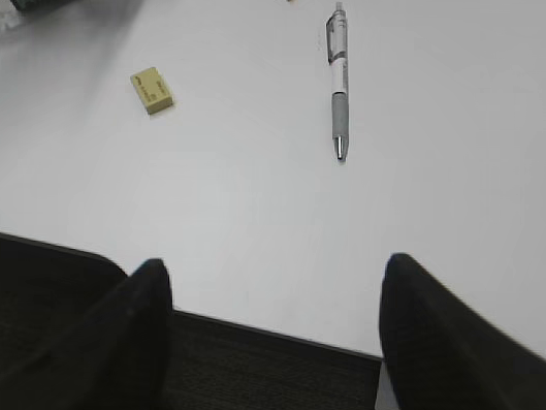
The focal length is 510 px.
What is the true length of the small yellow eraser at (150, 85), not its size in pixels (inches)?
1.3 inches
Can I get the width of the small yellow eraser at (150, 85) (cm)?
2.1 centimetres
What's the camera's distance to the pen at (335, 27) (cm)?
41.2 centimetres
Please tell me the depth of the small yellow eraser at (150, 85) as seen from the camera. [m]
0.388 metres
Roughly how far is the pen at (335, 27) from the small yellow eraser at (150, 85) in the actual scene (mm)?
155 millimetres
